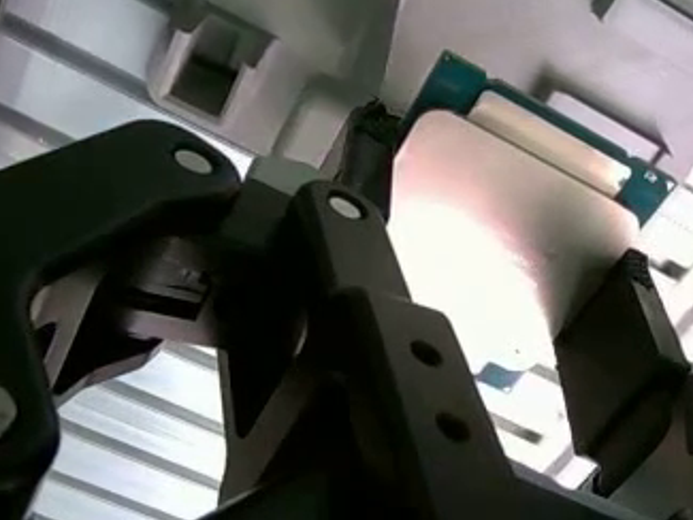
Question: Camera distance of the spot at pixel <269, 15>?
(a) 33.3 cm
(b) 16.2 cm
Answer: (a)

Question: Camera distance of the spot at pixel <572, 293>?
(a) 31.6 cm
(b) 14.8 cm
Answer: (b)

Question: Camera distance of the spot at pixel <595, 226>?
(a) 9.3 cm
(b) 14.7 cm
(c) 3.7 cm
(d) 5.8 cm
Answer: (b)

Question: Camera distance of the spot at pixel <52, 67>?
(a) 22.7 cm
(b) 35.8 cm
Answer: (b)

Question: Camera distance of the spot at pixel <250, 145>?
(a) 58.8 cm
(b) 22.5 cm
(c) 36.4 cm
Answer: (c)

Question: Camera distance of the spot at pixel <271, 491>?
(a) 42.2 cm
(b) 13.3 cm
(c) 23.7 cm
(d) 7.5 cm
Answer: (d)

